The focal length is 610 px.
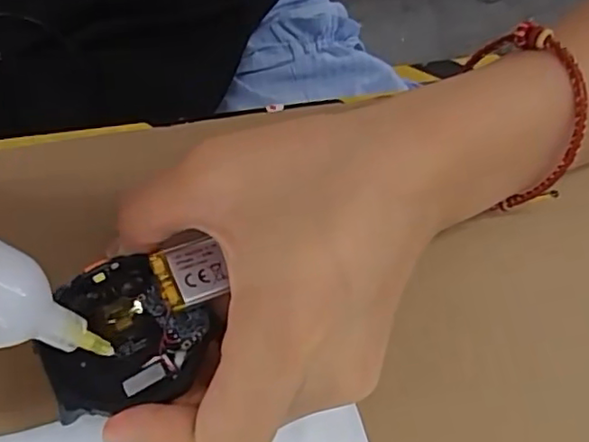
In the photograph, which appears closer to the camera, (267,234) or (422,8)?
(267,234)

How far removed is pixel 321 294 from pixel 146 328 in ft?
0.220

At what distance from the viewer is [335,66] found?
43.1 centimetres

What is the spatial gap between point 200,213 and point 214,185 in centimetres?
1.0

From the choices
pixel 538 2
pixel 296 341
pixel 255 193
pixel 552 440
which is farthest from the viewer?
pixel 538 2

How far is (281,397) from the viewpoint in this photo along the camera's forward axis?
0.492 ft

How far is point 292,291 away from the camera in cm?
15.2

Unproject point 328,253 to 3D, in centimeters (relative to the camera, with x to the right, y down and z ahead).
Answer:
(0.9, 0.8, 15.8)

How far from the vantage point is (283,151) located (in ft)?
0.568

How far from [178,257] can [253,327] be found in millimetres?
49

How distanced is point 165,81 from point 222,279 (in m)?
0.246

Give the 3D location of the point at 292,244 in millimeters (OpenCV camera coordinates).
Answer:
(-1, 6, 161)

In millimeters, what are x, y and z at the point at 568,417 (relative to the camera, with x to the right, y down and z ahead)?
(107, 77, 255)

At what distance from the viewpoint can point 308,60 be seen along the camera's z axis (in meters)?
0.432

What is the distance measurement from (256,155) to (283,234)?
0.083 feet

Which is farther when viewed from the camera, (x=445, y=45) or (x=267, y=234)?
(x=445, y=45)

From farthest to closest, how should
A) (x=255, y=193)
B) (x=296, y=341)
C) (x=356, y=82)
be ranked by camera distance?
(x=356, y=82) > (x=255, y=193) > (x=296, y=341)

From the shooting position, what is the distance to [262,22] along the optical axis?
438 millimetres

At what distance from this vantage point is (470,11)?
111.8cm

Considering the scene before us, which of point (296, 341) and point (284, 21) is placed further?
point (284, 21)

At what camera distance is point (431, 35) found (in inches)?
43.35

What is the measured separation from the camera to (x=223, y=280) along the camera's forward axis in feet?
0.613

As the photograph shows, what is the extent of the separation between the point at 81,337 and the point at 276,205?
0.065 m
